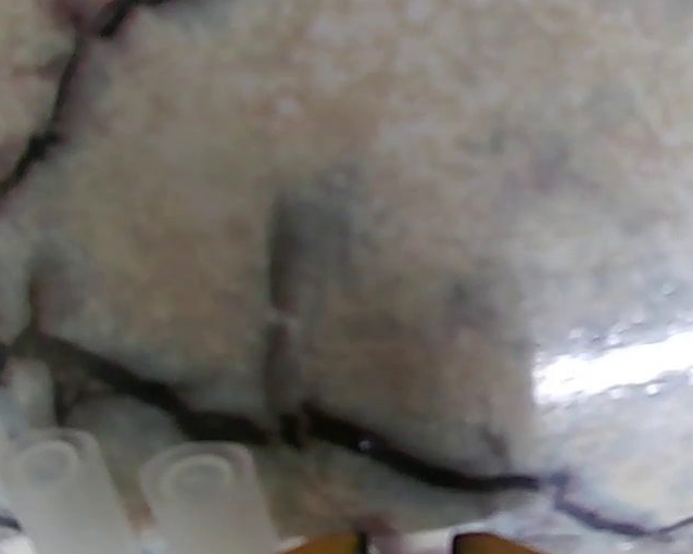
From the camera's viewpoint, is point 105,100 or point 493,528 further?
point 493,528

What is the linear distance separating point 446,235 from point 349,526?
4.7 cm

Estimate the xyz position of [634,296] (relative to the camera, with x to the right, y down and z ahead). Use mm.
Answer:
(37, 3, 88)

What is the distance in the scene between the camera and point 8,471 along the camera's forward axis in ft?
0.317

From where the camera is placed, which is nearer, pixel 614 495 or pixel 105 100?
pixel 105 100

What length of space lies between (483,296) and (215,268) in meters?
0.032

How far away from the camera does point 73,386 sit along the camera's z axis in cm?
9.1

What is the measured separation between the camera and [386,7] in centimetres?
7.3

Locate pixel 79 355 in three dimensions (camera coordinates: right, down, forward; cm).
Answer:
(-3.5, 1.1, 9.0)

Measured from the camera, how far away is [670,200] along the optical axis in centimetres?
8.2

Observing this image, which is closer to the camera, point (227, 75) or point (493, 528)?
point (227, 75)

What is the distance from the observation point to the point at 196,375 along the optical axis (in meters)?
0.091

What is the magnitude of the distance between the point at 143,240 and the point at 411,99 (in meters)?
0.035

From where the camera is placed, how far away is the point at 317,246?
84mm

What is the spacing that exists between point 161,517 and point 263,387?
27 mm

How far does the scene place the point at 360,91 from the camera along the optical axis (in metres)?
0.077

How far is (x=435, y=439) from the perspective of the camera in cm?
9.5

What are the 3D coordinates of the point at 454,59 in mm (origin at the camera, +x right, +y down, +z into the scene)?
(11, -23, 75)

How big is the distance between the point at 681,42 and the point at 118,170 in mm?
67

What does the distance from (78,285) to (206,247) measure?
1.8cm

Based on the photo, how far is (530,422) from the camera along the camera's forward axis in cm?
9.5
